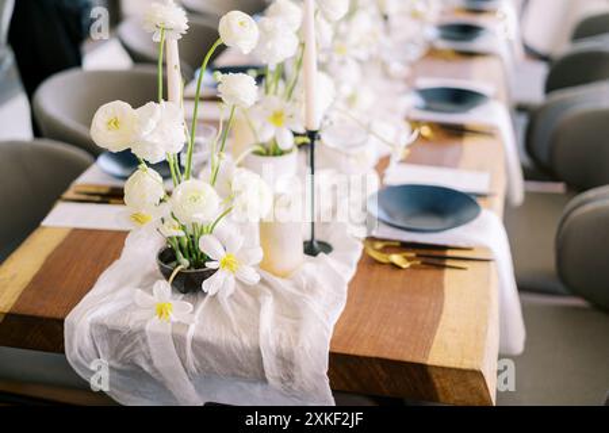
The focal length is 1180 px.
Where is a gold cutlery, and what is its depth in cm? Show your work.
Location: (422, 255)
Opposite edges: (367, 244), (493, 260)
Span in the image = √((493 - 367)² + (260 - 244)²) = 127 px
Physical span ≈ 22.8 cm
Depth = focal length · physical span / span in the image = 1180 · 22.8 / 127 = 211.8 cm
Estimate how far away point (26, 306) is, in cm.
197.8
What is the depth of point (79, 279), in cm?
205.3
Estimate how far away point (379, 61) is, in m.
3.113
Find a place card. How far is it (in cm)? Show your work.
Location: (439, 177)
Opposite edges: (386, 172), (490, 183)
Span in the image = √((490 - 386)² + (183 - 172)²) = 105 px
Physical span ≈ 21.6 cm
Depth = focal length · physical span / span in the image = 1180 · 21.6 / 105 = 242.7 cm
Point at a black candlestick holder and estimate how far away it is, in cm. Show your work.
Location: (313, 241)
Opposite edges: (311, 131), (316, 256)
Span in the image = √((316 - 311)² + (256 - 131)²) = 125 px
Physical span ≈ 22.0 cm
Depth = focal length · physical span / span in the image = 1180 · 22.0 / 125 = 207.7 cm
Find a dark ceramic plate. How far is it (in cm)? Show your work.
Location: (424, 207)
Opposite edges: (368, 204), (481, 210)
Span in the image = √((481 - 368)² + (210 - 204)²) = 113 px
Physical span ≈ 21.4 cm
Depth = focal length · physical span / span in the image = 1180 · 21.4 / 113 = 223.5 cm
